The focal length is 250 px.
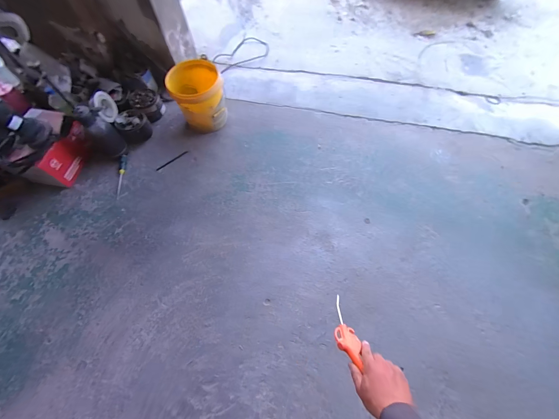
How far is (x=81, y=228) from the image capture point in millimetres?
1114

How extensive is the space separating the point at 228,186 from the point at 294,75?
94.9 cm

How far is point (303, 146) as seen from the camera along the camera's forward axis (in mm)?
1318

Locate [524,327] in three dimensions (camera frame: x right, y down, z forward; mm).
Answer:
(923, 448, 931)

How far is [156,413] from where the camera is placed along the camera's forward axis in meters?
0.822

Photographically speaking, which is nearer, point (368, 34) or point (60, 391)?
point (60, 391)

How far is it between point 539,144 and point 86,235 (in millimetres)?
2271

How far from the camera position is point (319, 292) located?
0.976 meters

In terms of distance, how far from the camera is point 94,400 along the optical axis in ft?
2.748

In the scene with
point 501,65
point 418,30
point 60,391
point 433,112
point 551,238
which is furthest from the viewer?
point 418,30

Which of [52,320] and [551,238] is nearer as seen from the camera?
[52,320]

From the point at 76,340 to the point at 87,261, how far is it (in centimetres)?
31.2

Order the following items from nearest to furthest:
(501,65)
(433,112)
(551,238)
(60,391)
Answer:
(60,391) → (551,238) → (433,112) → (501,65)

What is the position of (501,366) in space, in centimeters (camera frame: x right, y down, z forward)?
(79.6, 56.4, 88.7)

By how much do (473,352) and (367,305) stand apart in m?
0.399

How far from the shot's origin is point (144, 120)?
1.315 meters

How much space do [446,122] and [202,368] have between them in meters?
1.667

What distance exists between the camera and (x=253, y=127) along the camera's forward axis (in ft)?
4.583

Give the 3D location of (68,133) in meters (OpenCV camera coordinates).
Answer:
(-0.980, -0.351, 1.145)

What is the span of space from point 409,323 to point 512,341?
1.249 ft

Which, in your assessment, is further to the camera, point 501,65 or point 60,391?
point 501,65

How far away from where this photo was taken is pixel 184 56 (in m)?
1.442

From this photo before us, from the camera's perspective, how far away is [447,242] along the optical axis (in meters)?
1.085
